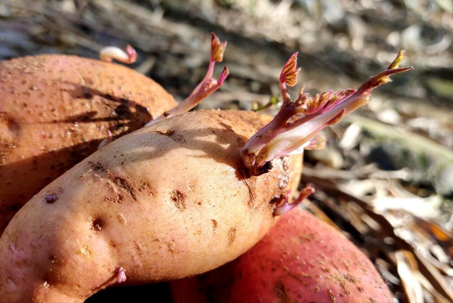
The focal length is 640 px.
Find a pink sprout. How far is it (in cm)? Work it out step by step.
Position in the image: (306, 117)
Edge pixels: (243, 158), (403, 53)
Size in the image = sqrt((403 - 243)^2 + (158 - 53)^2) = 191 px
Physical size ≈ 5.0 cm
Depth = focal length * physical size / size in the image = 640 * 5.0 / 191 = 16.8 cm
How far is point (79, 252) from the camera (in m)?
0.150
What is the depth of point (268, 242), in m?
0.195
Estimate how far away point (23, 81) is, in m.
0.182
